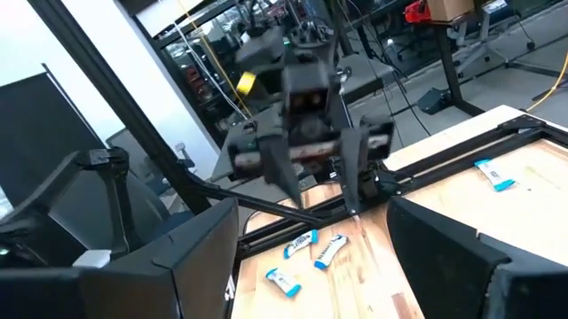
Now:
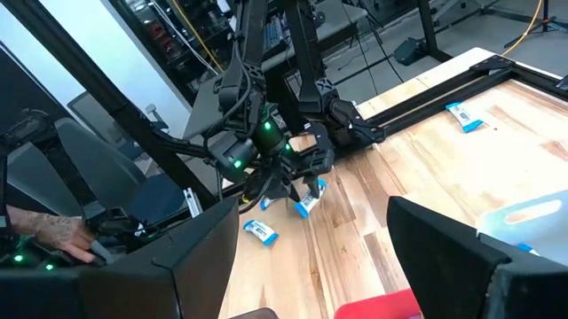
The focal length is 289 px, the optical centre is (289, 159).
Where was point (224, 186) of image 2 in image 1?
[247, 231]
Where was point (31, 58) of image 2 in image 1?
[81, 99]
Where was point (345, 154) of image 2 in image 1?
[371, 207]
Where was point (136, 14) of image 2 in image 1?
[175, 60]
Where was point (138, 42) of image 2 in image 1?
[175, 86]
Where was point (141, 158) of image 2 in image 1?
[167, 193]
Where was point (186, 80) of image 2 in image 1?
[214, 120]
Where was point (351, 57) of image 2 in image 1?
[376, 104]
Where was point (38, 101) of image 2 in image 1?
[81, 136]
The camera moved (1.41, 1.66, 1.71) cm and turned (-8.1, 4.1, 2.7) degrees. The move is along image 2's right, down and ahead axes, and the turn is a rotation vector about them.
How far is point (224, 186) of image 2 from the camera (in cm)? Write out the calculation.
Match in image 1: (247, 231)
Lens distortion: small
Corrected for the turn = (247, 231) rotated by (8.1, -4.1, -2.7) degrees = (229, 192)
Parallax in y = 192 - 186 = 6 px, too small to triangulate
Depth ≈ 78.5 cm
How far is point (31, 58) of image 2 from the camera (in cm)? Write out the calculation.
Match in image 1: (81, 99)
Lens distortion: small
Corrected for the turn = (81, 99) rotated by (8.1, -4.1, -2.7) degrees = (35, 61)
Parallax in x = 35 - 31 = 4 px, too small to triangulate
Depth ≈ 209.8 cm
